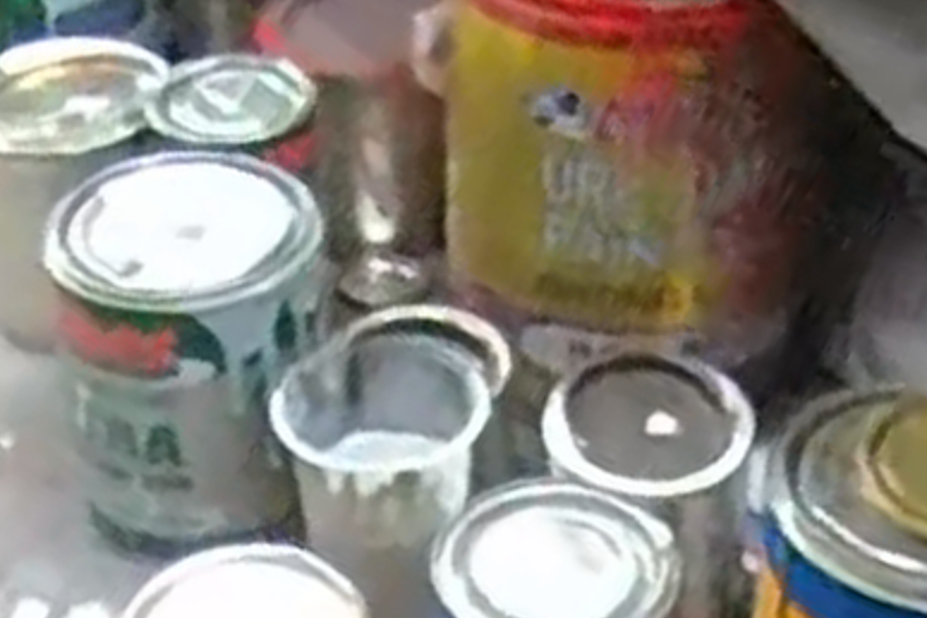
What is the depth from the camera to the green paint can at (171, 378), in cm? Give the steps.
Edges: (183, 149), (181, 553)
Physical size across the view ≈ 16.0 cm
Size in pixels = √((183 − 181)² + (553 − 149)²) = 404 px
Focal length ≈ 1840 px
Distance = focal length × physical size / size in pixels = 1840 × 16.0 / 404 = 72.9 cm
